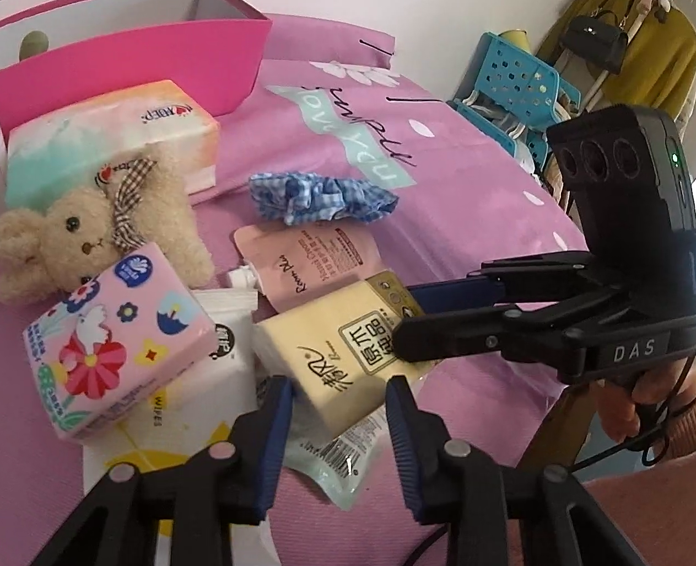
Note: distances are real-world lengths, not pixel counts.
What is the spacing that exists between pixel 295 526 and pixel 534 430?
6.15 inches

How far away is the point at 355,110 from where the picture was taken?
336mm

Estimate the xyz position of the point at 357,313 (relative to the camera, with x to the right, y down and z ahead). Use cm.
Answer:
(0.4, 1.2, 14.1)

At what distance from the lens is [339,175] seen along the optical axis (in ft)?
0.834

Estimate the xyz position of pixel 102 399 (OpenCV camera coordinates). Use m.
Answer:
(-0.081, 0.037, 0.085)

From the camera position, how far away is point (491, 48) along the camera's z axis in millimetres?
629

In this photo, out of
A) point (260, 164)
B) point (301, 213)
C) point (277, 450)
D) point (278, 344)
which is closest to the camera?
point (277, 450)

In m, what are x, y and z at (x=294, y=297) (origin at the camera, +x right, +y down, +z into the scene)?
(-0.027, 0.007, 0.168)

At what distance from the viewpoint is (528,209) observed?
346 mm

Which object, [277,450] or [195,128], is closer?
[277,450]

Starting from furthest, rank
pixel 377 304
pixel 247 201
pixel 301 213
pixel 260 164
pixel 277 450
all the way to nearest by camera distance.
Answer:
pixel 260 164
pixel 247 201
pixel 301 213
pixel 377 304
pixel 277 450

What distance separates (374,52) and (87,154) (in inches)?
20.73

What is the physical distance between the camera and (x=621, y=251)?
12.6 centimetres

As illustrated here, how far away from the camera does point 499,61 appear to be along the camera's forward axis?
0.634 m

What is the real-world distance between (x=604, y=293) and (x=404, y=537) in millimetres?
139

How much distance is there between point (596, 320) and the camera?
98mm

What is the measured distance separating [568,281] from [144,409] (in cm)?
21.0

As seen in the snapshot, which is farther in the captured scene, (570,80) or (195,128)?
(570,80)

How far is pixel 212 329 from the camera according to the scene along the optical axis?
4.38 inches

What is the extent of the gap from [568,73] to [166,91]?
3.931 feet

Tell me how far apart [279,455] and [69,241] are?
0.403 feet

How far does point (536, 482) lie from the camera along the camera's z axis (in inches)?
2.39
